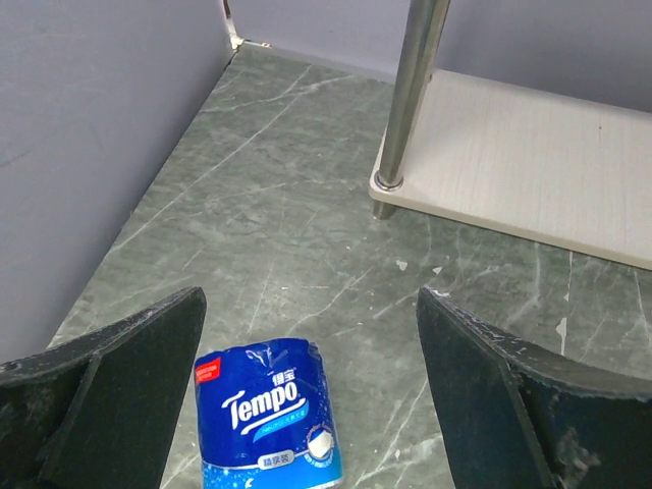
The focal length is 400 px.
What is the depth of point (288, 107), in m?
0.551
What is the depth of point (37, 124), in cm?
34.9
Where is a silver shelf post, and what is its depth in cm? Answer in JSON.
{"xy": [408, 102], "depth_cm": 31.2}
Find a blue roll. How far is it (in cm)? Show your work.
Position in the image: (267, 413)
Endpoints: (197, 422), (331, 410)
Size in the image = √((331 − 197)² + (422 − 410)²) = 135 px
Physical size ≈ 10.2 cm
Depth = focal length × physical size ÷ size in the image = 400 × 10.2 ÷ 135 = 30.2 cm
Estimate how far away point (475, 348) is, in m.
0.098
